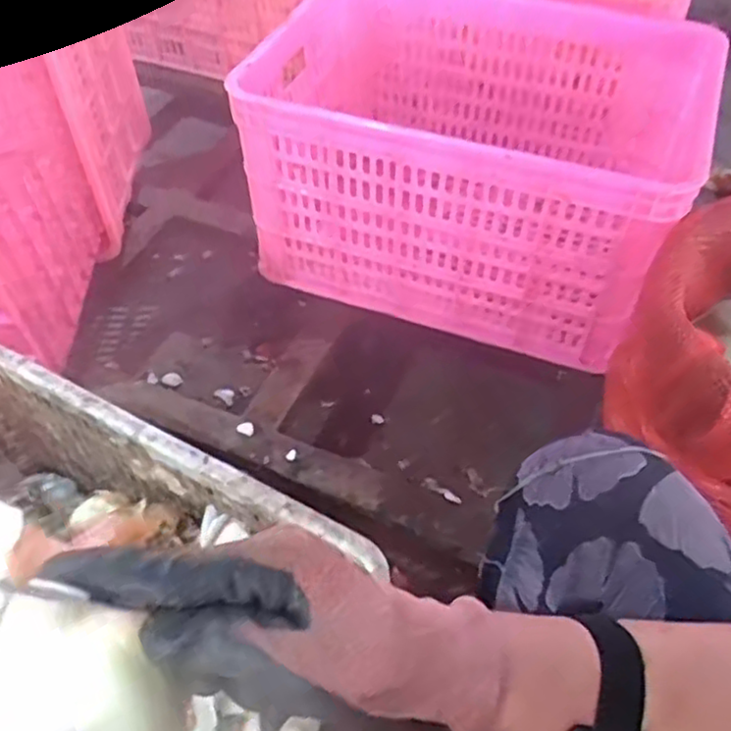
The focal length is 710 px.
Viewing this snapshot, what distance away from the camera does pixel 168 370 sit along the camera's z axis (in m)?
1.046

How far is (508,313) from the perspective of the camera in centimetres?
86.0

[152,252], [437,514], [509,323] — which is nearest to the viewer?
[437,514]

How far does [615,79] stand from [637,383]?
474 millimetres

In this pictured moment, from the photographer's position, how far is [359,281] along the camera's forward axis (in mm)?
925

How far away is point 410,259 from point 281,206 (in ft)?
0.561

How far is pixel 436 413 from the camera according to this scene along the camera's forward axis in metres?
0.955

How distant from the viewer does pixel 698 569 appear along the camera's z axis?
1.253 ft

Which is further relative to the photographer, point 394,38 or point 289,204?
point 394,38

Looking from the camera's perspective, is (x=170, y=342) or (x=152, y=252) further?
(x=152, y=252)

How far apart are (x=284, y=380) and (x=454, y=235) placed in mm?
271

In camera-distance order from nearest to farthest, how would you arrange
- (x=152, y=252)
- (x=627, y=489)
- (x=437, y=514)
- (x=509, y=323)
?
1. (x=627, y=489)
2. (x=437, y=514)
3. (x=509, y=323)
4. (x=152, y=252)

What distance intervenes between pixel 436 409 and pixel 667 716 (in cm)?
66.5

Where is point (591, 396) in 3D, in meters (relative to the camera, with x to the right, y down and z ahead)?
(0.272, 0.038, 0.859)

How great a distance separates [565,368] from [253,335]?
471 mm

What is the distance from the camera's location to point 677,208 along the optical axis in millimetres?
678

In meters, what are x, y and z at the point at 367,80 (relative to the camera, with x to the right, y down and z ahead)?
(0.003, -0.415, 1.032)

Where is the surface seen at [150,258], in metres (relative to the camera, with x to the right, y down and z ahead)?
(-0.360, -0.179, 1.184)

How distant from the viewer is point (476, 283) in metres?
0.849

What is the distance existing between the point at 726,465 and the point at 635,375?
11.8 cm

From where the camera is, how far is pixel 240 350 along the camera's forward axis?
41.47 inches

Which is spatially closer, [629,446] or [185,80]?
[629,446]

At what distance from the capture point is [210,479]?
0.626m
